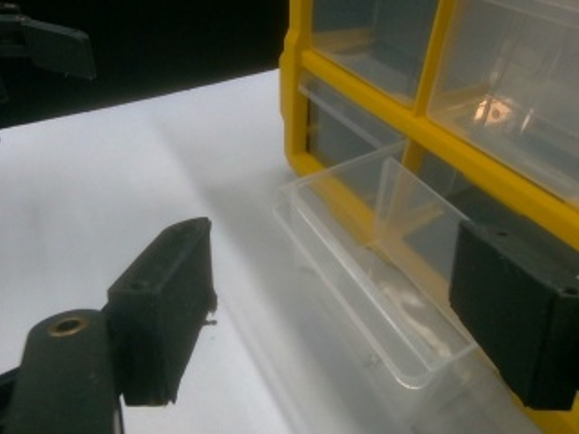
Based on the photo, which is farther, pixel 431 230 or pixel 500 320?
pixel 431 230

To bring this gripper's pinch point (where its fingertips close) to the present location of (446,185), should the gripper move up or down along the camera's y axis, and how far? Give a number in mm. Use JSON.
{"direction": "up", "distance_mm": 28}

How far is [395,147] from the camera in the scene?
0.235m

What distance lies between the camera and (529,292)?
0.073 meters

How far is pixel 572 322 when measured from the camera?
0.067m

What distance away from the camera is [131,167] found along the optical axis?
0.393 metres

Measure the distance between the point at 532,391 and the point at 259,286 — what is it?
0.227 m

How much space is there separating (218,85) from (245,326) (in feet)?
1.194

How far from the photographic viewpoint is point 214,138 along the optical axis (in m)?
0.429

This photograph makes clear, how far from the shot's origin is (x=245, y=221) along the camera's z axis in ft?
1.104

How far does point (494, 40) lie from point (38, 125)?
46.4 centimetres

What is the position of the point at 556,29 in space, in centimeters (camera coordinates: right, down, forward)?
(10.7, -7.5, 15.5)

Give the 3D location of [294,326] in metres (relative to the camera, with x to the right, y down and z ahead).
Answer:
(0.003, 0.073, 0.263)

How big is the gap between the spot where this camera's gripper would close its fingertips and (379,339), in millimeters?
61

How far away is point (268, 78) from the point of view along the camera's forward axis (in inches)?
21.20

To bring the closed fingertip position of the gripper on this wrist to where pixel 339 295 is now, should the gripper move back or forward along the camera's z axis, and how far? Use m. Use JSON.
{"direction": "forward", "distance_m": 0.058}

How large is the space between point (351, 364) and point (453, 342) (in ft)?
0.227

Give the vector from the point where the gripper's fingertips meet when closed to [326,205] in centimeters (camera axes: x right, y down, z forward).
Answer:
(1.1, -1.5, 11.9)

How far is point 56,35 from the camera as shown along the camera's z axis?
21.9cm

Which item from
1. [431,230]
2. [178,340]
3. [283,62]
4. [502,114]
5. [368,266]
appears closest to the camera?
[178,340]

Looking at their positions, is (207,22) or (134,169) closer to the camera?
(134,169)

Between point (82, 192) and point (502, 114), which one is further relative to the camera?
point (82, 192)

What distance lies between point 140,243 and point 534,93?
282 mm

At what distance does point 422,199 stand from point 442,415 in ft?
0.406

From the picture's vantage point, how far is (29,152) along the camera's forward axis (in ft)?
1.337

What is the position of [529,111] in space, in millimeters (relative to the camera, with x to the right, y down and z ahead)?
(108, -48, 175)

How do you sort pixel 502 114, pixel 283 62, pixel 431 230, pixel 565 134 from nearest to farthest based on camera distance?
pixel 565 134 → pixel 502 114 → pixel 431 230 → pixel 283 62
